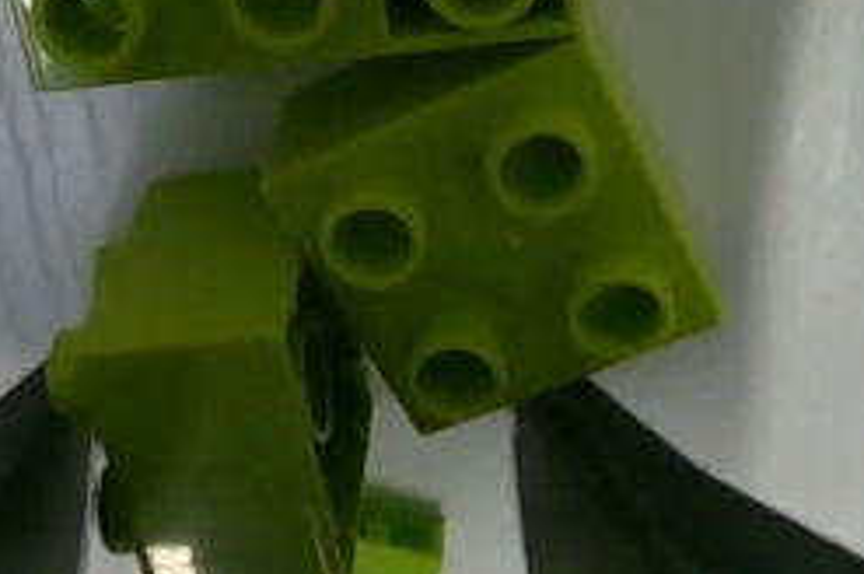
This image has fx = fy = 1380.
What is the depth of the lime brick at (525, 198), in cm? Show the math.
Actual span: about 2.9 cm
Edges: (326, 278), (645, 151)
Apparent span = sqrt((645 - 326)^2 + (278 - 151)^2) = 343 px
Depth = focal length * actual span / apparent span = 1380 * 2.9 / 343 = 11.7 cm
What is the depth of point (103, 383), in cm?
12.0
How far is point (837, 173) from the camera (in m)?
0.14
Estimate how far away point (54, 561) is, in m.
0.12
